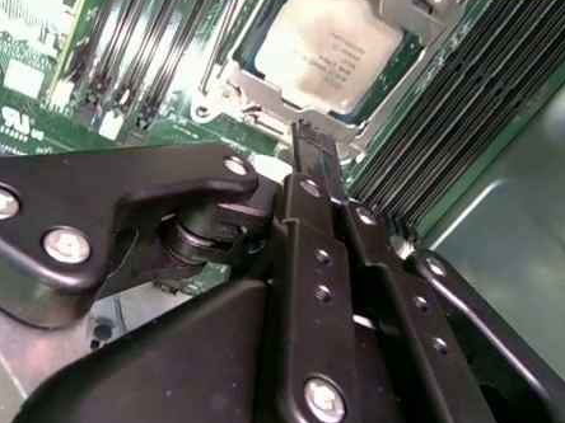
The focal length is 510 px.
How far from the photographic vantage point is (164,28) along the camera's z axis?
0.177 meters

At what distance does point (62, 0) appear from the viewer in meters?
0.173

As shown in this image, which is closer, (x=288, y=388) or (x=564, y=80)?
(x=288, y=388)

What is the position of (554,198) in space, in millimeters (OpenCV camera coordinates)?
(99, -5, 186)

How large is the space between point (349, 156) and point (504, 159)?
66 millimetres

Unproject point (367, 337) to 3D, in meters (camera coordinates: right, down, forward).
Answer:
(0.016, 0.023, 0.095)

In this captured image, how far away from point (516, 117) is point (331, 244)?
141 millimetres

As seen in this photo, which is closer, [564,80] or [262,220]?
[262,220]

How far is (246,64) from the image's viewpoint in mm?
184

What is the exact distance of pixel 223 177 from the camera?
108 millimetres

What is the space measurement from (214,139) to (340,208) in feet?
0.305

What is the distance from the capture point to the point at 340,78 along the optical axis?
18.6cm

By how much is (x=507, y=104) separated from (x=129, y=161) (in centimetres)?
16.3

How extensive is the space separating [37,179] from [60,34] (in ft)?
0.416

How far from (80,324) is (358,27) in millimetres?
142

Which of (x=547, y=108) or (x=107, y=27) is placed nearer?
(x=107, y=27)

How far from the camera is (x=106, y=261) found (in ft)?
0.239

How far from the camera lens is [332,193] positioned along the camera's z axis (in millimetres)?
133

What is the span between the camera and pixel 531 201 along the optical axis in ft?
0.642

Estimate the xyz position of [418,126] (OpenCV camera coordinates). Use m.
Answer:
(0.054, -0.034, 0.204)

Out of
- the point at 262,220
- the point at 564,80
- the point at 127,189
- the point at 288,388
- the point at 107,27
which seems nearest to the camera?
the point at 288,388

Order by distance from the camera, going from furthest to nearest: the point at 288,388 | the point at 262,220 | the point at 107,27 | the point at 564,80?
the point at 564,80, the point at 107,27, the point at 262,220, the point at 288,388

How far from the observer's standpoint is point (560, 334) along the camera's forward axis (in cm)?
16.3
